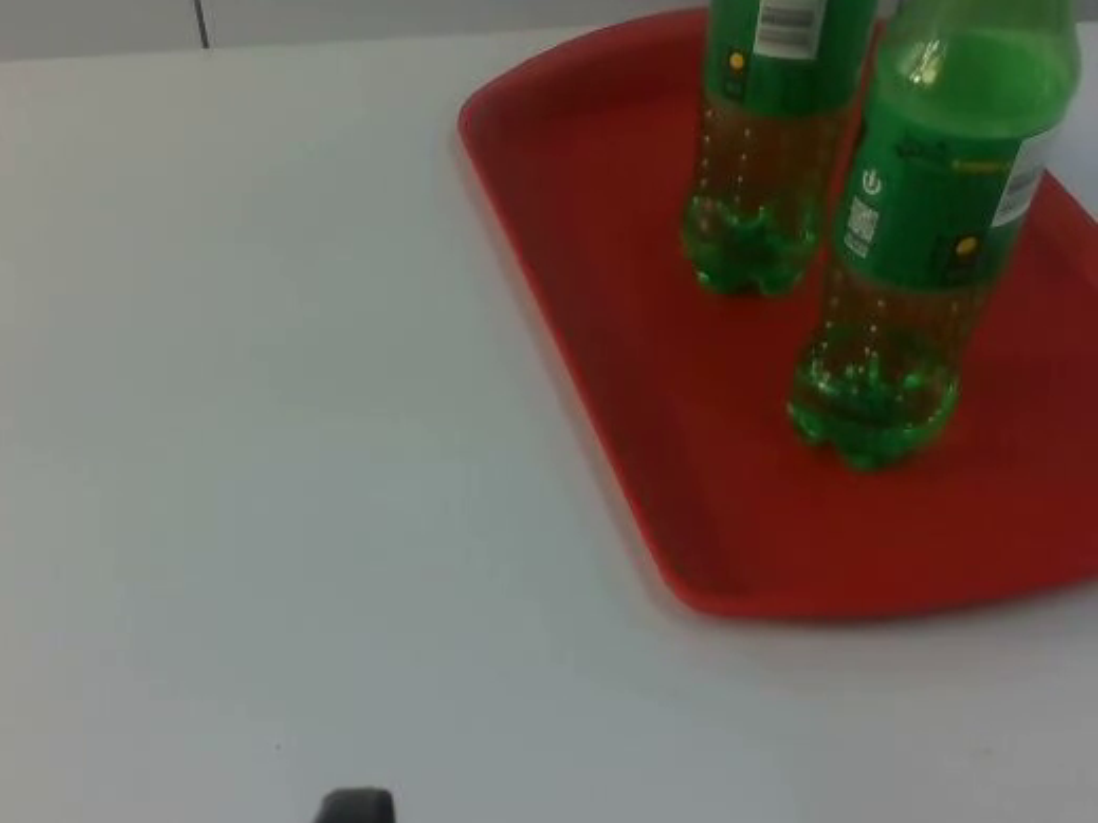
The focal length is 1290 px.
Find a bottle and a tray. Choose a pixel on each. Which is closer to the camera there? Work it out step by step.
Bottle: pixel (978, 64), depth: about 39.0 cm
Tray: pixel (756, 523), depth: about 50.2 cm
Comparison: 39.0 < 50.2
Answer: bottle
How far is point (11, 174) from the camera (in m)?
0.67
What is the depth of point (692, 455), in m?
0.53
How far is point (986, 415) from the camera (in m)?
0.54
